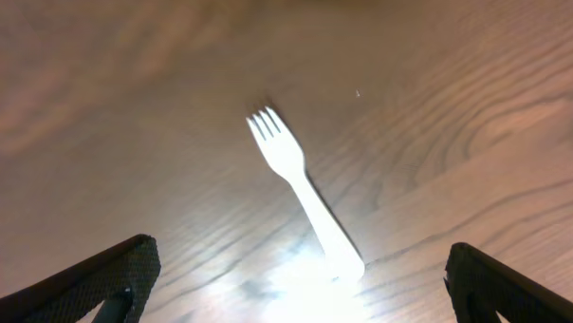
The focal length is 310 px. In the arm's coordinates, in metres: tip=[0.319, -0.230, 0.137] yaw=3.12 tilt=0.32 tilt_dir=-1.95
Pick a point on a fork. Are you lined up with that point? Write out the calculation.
Fork: pixel (278, 143)
Where the gripper would land: (279, 170)
Gap right in the picture ≈ -0.001 m
Gap up in the picture ≈ 0.021 m
Picture right, in the arm's axes = (cos(yaw), sin(yaw)) = (cos(3.12), sin(3.12)) = (-1.000, 0.022)
Picture up, in the arm's axes = (-sin(yaw), cos(yaw)) = (-0.022, -1.000)
Move = gap right × picture right + gap up × picture up = -0.001 × (-1.000, 0.022) + 0.021 × (-0.022, -1.000) = (0.001, -0.021) m
New position = tip + move = (0.319, -0.230) + (0.001, -0.021) = (0.320, -0.251) m
Distance to move = √(0.001² + (-0.021)²) = 0.021 m
Lined up (within 0.02 m)? 0.021 ≥ 0.02, so no
